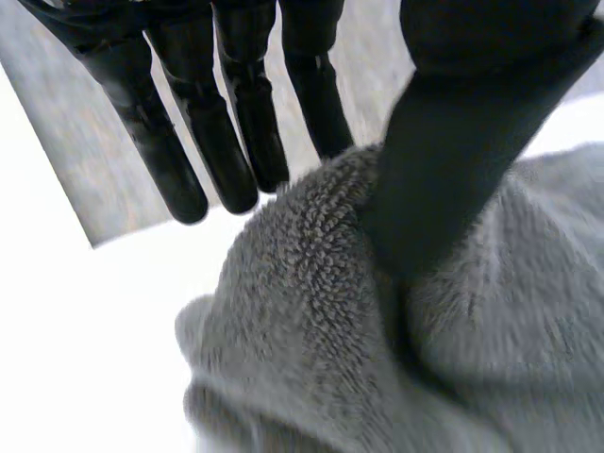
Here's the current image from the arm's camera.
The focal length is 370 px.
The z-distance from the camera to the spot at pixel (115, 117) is 67 centimetres.
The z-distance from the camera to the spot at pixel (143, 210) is 73 centimetres.
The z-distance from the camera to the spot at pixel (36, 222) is 58 centimetres.
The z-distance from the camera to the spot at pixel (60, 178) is 68 centimetres.
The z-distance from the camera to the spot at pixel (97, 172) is 69 centimetres.
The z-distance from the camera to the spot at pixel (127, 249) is 62 centimetres.
